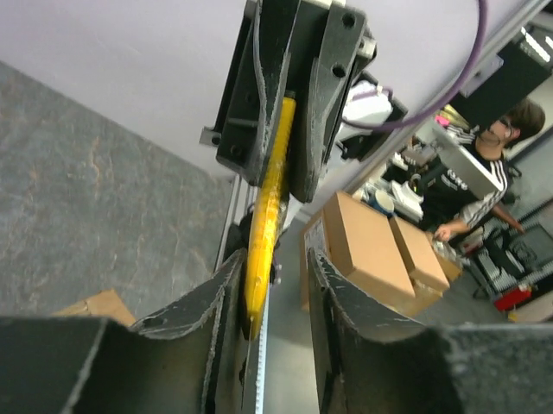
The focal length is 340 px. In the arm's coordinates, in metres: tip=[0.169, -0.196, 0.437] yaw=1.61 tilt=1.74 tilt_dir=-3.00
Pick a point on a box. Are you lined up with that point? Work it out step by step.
Box: pixel (106, 304)
Spot straight below the gripper: below the image
Error right in the image ≈ -0.055 m
Error up in the image ≈ 0.078 m
Image right, in the arm's axes = (cos(yaw), sin(yaw)) = (cos(1.61), sin(1.61)) = (-0.039, 0.999)
Image up, in the arm's axes = (-sin(yaw), cos(yaw)) = (-0.999, -0.039)
Move = error right × image right + error up × image up = -0.055 × (-0.039, 0.999) + 0.078 × (-0.999, -0.039) = (-0.076, -0.058) m
Target = tip + move = (0.169, -0.196) + (-0.076, -0.058) = (0.093, -0.254) m
Length of the move = √((-0.076)² + (-0.058)²) = 0.096 m
Lined up (within 0.02 m)? 0.096 ≥ 0.02, so no
